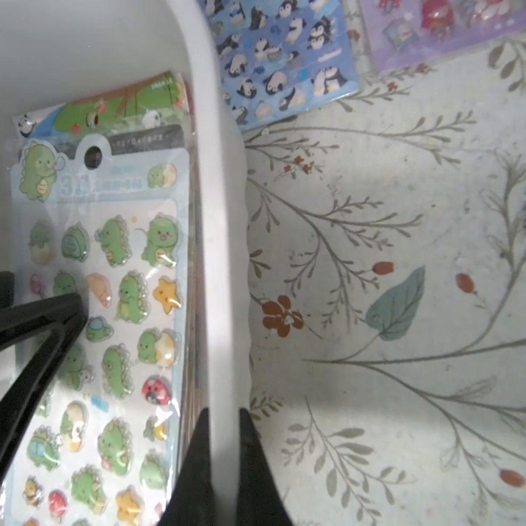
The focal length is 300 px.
the stickers at (112, 283) side-to-side offset relative to the gripper: left by 45 millimeters
the stickers at (112, 283) above/below tool axis (wrist cam): up by 29 millimeters
the stickers at (112, 283) forward separation from the fingertips along the gripper's axis: 34 millimeters
